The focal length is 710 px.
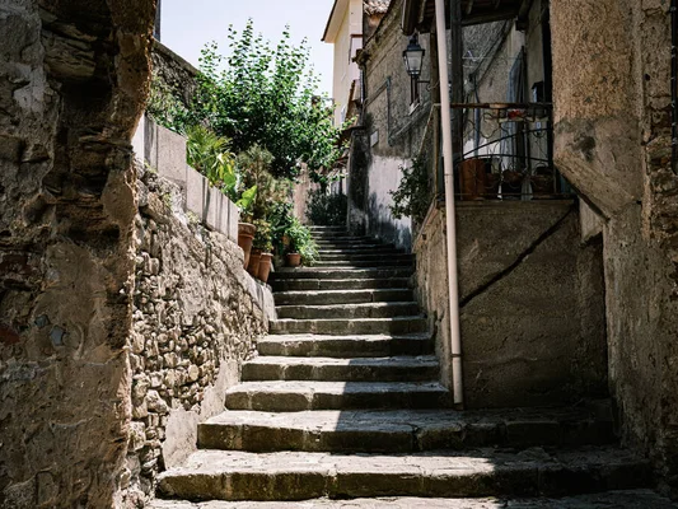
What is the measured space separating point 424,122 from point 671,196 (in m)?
7.67

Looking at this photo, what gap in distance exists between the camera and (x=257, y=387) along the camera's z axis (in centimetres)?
646

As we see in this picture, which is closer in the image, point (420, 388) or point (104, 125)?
point (104, 125)

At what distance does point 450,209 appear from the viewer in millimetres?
5912

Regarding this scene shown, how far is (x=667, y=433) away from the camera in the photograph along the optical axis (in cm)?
418

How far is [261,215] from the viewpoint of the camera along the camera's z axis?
8.56 m

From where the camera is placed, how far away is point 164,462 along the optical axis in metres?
4.66

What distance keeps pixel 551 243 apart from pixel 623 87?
1824mm

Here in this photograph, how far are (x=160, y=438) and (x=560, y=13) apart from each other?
3.94 m

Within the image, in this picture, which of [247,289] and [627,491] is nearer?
[627,491]

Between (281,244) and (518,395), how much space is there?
15.3 feet

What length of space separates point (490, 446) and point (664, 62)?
291 centimetres

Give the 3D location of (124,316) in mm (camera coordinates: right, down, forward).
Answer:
(-775, 222, 2543)

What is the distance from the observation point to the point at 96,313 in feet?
8.06

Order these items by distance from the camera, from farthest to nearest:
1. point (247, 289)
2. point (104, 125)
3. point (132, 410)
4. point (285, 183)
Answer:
point (285, 183), point (247, 289), point (132, 410), point (104, 125)

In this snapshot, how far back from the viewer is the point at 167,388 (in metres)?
4.67

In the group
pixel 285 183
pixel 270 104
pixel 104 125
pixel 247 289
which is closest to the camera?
pixel 104 125

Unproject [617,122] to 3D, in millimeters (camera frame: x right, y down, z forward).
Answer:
(1771, -837, 4480)

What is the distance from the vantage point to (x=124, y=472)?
3.85 m

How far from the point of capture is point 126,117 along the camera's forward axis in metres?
2.48

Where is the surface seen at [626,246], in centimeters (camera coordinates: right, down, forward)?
(194, -6, 475)

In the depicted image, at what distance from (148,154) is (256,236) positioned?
12.8 feet

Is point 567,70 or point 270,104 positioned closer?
point 567,70
